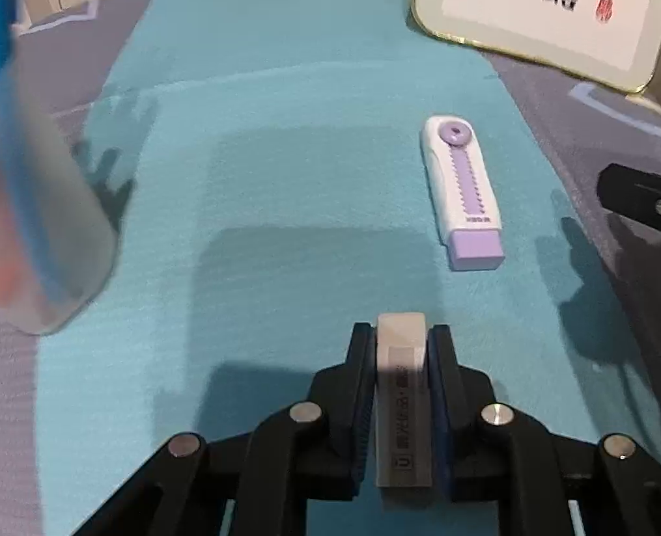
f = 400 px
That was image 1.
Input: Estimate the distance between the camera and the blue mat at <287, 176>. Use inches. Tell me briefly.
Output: Somewhere near 6.7 inches.
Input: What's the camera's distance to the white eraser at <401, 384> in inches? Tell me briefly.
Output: Estimated at 4.5 inches.
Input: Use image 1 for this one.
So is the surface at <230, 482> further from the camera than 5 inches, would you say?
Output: No.
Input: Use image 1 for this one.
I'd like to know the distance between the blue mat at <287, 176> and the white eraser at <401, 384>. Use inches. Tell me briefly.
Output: approx 4.0 inches
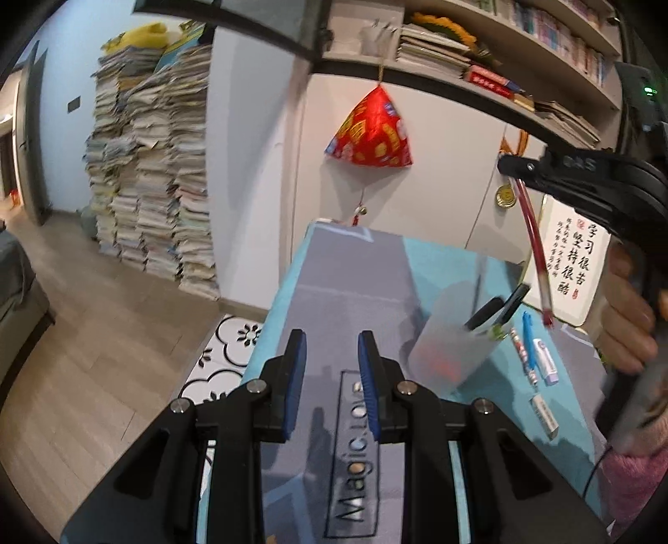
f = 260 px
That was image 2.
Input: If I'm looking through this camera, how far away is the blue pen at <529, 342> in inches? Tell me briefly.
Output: Depth: 10.8 inches.
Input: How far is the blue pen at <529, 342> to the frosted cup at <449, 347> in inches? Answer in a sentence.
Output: I get 7.9 inches.
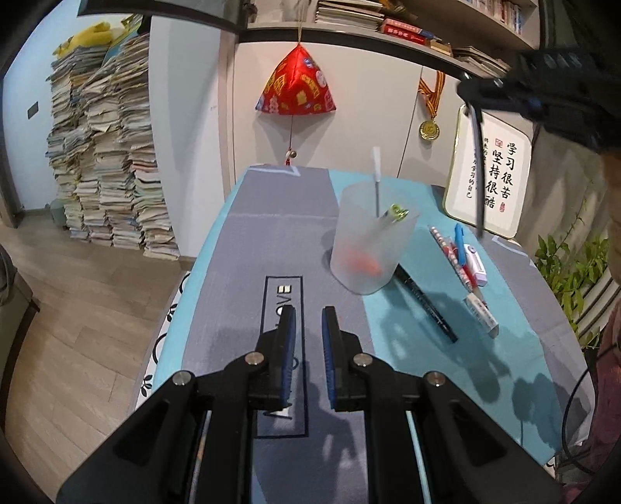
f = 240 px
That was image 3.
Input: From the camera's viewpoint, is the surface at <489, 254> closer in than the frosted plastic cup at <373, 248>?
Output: No.
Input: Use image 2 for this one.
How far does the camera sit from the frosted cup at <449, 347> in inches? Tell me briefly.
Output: Approximately 7.6 inches.
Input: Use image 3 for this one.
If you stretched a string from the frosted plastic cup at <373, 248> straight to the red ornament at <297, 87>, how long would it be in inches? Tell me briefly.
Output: 15.8 inches or so.
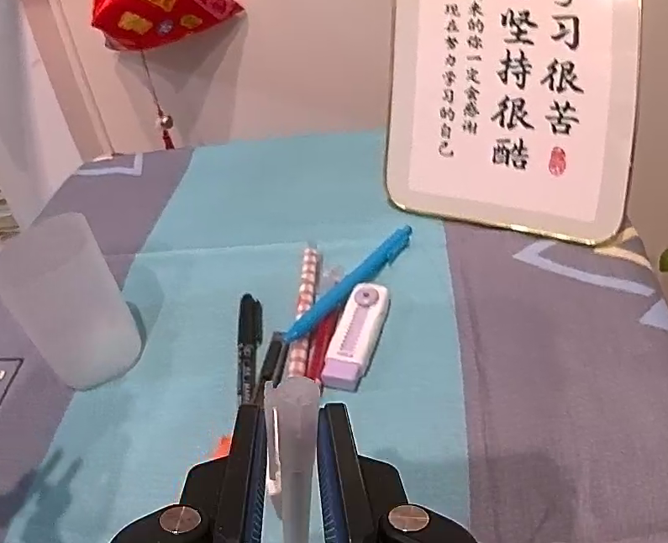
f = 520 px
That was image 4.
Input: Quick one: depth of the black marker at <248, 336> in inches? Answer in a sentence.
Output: The black marker at <248, 336> sits about 12.8 inches away.
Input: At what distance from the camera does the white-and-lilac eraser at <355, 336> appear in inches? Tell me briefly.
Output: 12.0 inches.
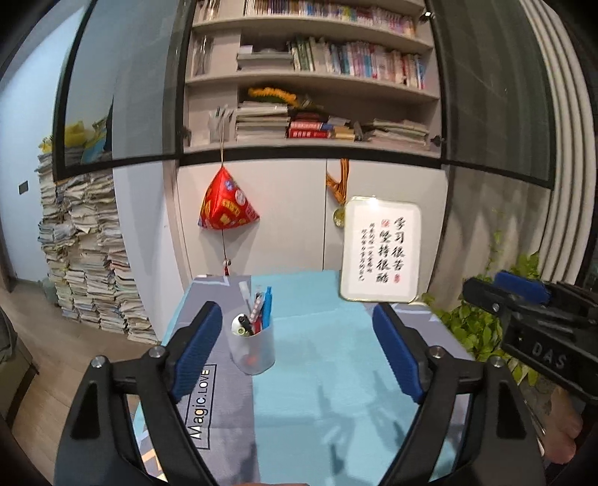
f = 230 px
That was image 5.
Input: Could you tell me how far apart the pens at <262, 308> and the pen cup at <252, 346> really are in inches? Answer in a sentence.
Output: I get 2.3 inches.
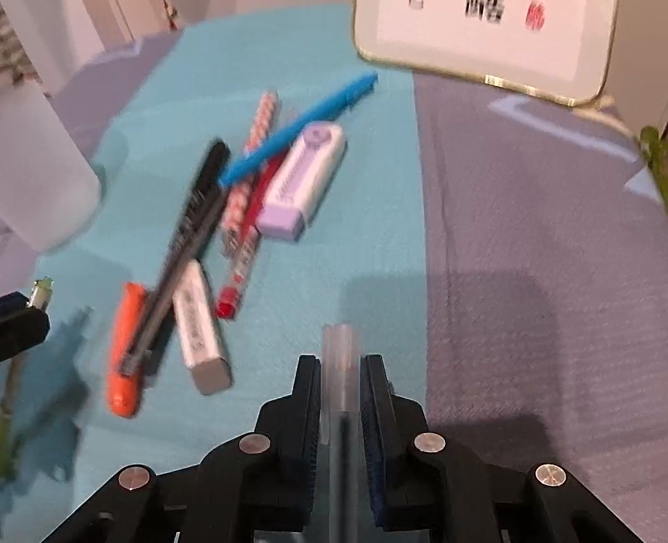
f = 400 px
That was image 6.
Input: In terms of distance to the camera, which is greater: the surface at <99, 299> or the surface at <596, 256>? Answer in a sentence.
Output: The surface at <99, 299> is further.
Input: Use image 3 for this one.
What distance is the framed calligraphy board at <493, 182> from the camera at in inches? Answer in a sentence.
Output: The framed calligraphy board at <493, 182> sits about 13.9 inches away.
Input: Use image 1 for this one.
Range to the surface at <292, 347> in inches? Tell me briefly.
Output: About 5.3 inches.
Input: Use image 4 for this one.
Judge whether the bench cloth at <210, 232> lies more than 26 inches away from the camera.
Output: No.
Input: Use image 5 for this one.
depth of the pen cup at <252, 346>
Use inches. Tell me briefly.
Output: Roughly 11.7 inches.
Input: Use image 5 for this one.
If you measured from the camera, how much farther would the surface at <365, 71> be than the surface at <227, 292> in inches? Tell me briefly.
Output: Looks like 7.6 inches.
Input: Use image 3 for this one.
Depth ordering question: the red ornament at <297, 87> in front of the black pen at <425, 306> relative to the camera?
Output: No.
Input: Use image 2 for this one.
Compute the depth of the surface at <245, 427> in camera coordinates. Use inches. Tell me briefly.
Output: 2.3 inches from the camera.
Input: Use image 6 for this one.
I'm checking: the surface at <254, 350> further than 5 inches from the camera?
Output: Yes.
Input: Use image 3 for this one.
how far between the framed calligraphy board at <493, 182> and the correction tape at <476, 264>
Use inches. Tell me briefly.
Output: About 8.4 inches, straight-line.
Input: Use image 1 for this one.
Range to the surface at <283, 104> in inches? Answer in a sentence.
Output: That's 7.6 inches.
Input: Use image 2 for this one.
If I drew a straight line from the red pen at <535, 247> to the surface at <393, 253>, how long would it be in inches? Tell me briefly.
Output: Best guess: 11.5 inches.
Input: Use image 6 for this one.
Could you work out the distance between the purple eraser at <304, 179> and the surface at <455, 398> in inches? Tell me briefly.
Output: Just about 4.9 inches.
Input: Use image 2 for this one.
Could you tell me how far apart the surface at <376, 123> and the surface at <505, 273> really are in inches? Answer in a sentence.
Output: That's roughly 15.5 inches.
